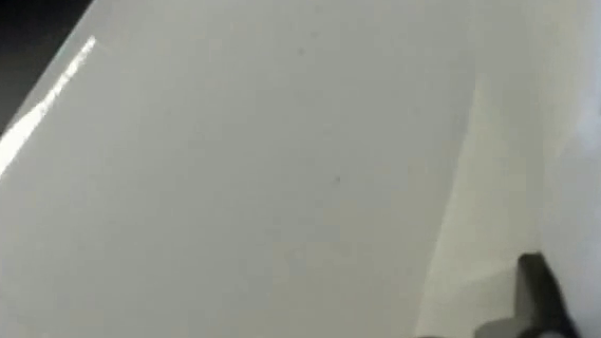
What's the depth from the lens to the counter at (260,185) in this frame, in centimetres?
20.6
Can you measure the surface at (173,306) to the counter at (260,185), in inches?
1.8
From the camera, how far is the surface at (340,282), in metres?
0.202
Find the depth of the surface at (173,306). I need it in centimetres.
22.4
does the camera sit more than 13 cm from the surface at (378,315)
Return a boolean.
True
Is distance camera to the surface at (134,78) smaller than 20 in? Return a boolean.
True
